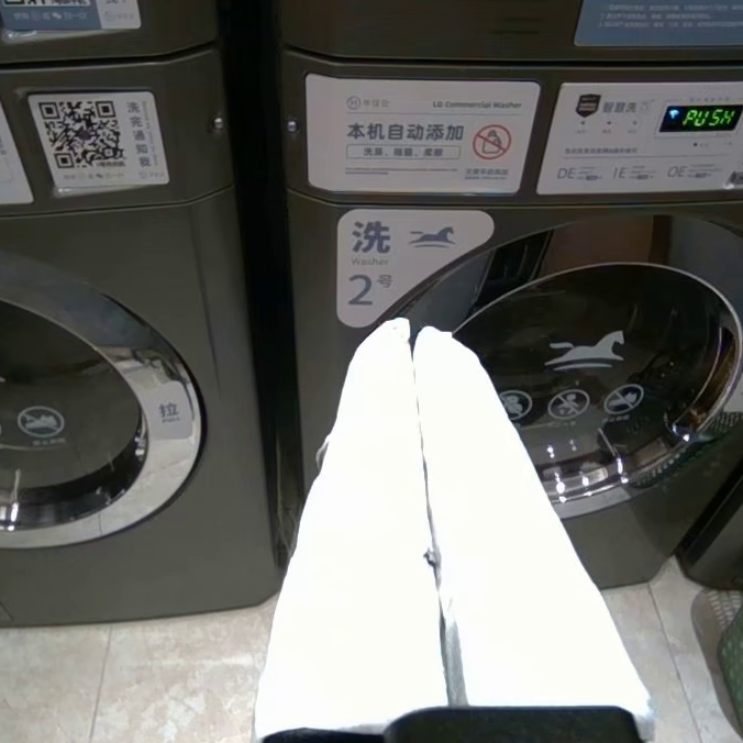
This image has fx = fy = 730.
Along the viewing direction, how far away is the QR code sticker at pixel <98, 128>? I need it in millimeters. around 605 mm
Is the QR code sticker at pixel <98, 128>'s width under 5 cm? nope
